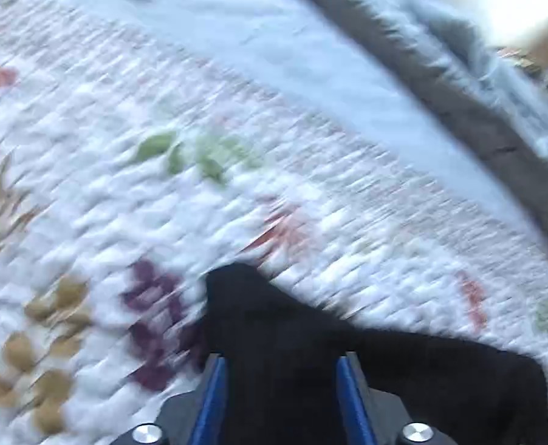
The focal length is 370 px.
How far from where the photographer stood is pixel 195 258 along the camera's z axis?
0.27 meters

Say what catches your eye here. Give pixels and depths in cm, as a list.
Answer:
- black pants (314,437): 18.7 cm
- bed (41,194): 22.9 cm
- grey blanket (496,97): 75.0 cm

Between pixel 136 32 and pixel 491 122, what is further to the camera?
pixel 491 122

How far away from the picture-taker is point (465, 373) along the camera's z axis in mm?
260

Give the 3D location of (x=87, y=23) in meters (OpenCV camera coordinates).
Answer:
(-0.234, -0.259, 0.383)

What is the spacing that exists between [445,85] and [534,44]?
1485 mm

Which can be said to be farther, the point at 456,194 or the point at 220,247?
the point at 456,194

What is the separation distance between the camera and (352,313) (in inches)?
12.34

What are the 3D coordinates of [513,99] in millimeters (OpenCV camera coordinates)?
(607, -337, 782)

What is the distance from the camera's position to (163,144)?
32.2cm

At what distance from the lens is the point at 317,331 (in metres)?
0.23

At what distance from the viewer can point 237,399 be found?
0.613 ft

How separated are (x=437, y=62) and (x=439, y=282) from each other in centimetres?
61.6

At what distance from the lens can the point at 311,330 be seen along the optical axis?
0.748ft

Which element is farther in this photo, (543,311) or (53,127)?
(543,311)

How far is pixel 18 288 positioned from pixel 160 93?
0.25 metres

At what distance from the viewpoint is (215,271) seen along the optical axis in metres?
0.24

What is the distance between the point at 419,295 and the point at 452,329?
0.190 feet
